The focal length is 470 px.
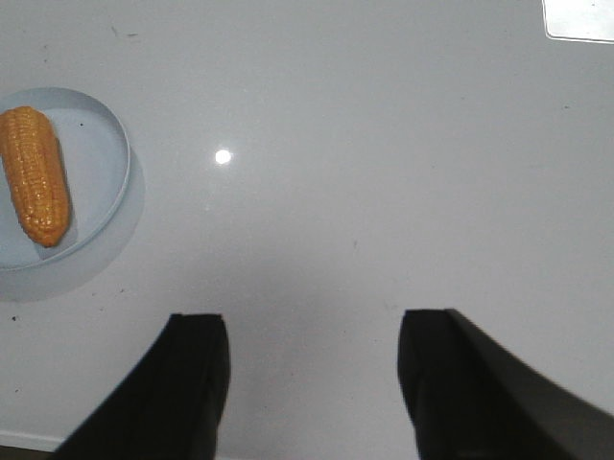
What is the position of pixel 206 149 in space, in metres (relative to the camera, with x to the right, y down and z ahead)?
(-0.092, -0.065, 0.448)

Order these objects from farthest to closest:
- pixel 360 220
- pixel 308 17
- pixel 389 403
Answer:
pixel 308 17 → pixel 360 220 → pixel 389 403

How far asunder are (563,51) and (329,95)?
0.800ft

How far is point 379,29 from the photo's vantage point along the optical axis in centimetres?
50.2

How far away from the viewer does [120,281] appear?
0.400 meters

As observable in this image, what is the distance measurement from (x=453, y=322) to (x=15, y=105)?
50.4cm

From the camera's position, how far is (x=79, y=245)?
1.329 ft

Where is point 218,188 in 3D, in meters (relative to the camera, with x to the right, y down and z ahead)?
(-0.078, -0.028, 0.432)

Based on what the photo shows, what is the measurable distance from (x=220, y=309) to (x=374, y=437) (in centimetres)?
15.3

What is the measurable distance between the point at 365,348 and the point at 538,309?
0.472 ft

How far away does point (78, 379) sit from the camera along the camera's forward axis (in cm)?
36.9

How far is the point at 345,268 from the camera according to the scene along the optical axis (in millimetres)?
399

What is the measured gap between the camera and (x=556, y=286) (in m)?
0.390

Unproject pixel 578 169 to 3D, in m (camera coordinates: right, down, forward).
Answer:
(0.249, -0.045, 0.432)

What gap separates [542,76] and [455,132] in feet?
0.373

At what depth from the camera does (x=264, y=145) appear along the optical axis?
1.473ft

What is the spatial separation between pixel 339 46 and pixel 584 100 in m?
0.246

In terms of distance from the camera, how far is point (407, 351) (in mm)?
103

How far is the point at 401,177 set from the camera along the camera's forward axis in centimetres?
43.2

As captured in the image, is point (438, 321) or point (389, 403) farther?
point (389, 403)

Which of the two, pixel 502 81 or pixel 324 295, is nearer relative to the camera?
pixel 324 295

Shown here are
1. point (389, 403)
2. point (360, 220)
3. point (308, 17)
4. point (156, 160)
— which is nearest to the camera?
point (389, 403)

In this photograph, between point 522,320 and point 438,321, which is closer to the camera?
point 438,321
